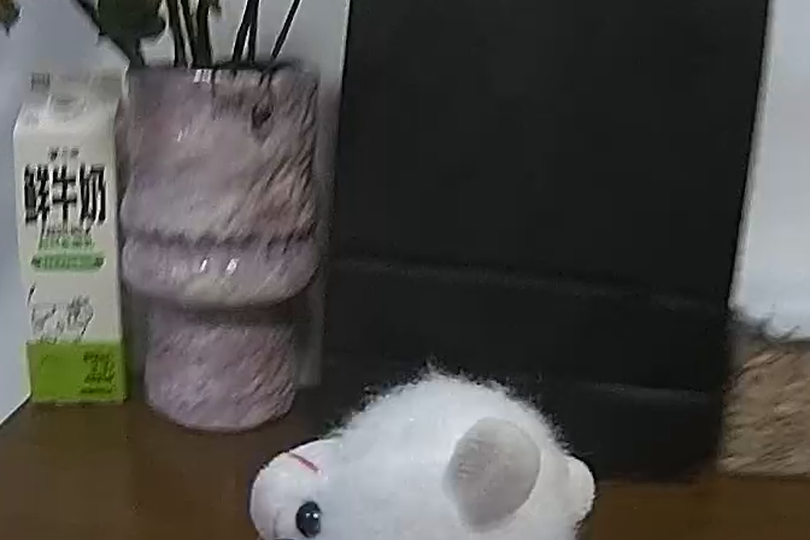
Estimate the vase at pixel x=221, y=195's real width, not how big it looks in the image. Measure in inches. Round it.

Roughly 5 in

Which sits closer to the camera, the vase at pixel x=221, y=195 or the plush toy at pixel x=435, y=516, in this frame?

The plush toy

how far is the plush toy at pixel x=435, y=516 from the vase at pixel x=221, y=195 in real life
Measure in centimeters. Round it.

Roughly 43 cm

